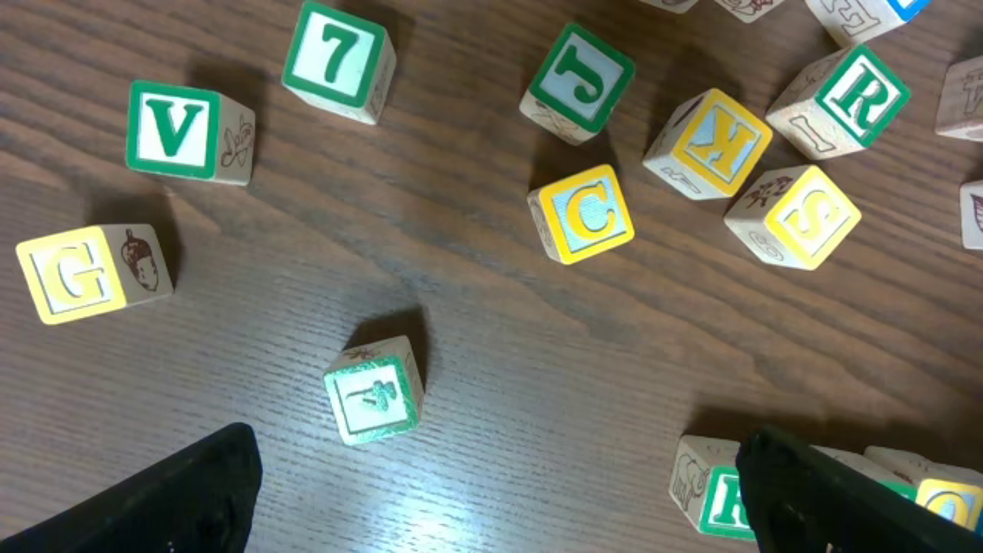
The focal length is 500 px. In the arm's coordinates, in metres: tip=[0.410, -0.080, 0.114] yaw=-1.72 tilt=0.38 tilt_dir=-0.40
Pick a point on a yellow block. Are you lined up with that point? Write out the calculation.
Yellow block: pixel (66, 260)
Going straight down, the gripper lands at: (464, 329)
Offset right in the picture ≈ -0.141 m
Offset up in the picture ≈ 0.031 m
Picture right, in the arm's axes = (cos(yaw), sin(yaw)) = (cos(-1.72), sin(-1.72)) = (-0.149, -0.989)
Picture up, in the arm's axes = (-sin(yaw), cos(yaw)) = (0.989, -0.149)
Move = offset right · picture right + offset up · picture up = -0.141 · (-0.149, -0.989) + 0.031 · (0.989, -0.149) = (0.052, 0.135) m
New position = tip + move = (0.410, -0.080) + (0.052, 0.135) = (0.462, 0.055) m
Length of the move = √(0.052² + 0.135²) = 0.145 m
Lined up (within 0.02 m)? 0.145 ≥ 0.02, so no
